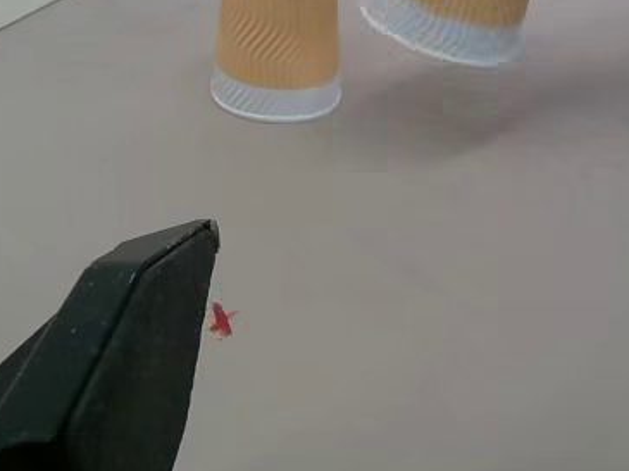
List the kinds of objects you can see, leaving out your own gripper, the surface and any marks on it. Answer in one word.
Cups
checking depth order, the surface at <295, 142> or the surface at <88, 238> nearer the camera? Use a full sentence.
Comparing the surface at <295, 142> and the surface at <88, 238>, the smaller distance from the camera belongs to the surface at <88, 238>.
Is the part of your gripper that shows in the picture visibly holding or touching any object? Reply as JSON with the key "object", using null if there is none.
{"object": null}
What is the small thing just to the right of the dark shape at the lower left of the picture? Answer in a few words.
A red mark on the surface
For the surface at <604, 330> and the standing cup seen at <278, 19>, whose distance to the camera is larger? Use a full sentence.
Looking at the surface at <604, 330> and the standing cup seen at <278, 19>, the one further back is the standing cup seen at <278, 19>.
